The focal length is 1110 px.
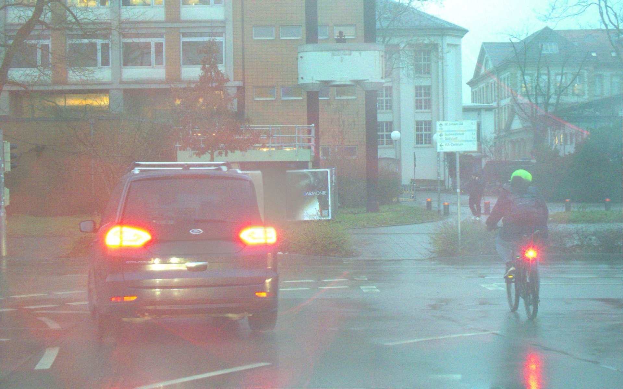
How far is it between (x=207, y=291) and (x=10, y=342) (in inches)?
73.2

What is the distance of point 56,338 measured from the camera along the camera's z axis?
10.1 metres

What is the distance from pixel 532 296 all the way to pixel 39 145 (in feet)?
145

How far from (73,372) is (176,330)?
1000mm

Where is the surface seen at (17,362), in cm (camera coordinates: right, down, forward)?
(-263, 154, 1001)

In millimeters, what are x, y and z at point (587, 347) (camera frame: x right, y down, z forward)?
(2991, 1682, 11972)

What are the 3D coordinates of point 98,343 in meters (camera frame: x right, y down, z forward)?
(-1.92, 1.39, 10.13)

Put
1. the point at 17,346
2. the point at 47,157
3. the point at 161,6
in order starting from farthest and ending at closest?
1. the point at 161,6
2. the point at 47,157
3. the point at 17,346

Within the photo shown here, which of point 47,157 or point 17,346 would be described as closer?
point 17,346

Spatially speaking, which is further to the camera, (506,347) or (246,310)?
(506,347)

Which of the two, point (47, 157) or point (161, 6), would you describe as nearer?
point (47, 157)

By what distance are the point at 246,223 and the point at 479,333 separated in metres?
3.09

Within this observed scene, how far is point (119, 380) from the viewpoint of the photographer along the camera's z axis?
10168 mm

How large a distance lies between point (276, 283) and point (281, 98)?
56.7 m

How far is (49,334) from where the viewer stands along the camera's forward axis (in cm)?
1021

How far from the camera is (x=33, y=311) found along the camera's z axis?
10.1 metres

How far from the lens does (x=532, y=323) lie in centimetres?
1215

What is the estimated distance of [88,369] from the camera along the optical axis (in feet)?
33.3

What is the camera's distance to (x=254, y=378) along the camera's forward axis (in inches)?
407

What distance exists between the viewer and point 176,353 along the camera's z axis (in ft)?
33.6

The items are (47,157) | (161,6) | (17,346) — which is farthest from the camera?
(161,6)

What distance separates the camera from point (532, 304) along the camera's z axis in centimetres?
1208

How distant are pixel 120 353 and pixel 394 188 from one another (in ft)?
139
